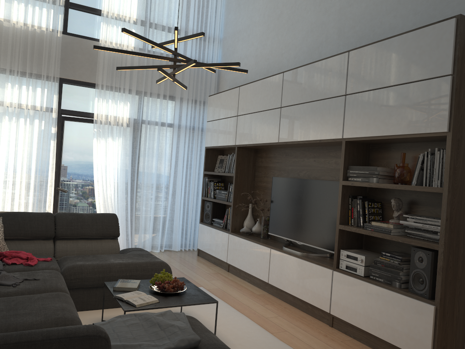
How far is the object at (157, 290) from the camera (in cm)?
319.4
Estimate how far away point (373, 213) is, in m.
3.49
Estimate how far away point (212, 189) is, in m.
6.12
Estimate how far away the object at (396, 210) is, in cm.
334.0
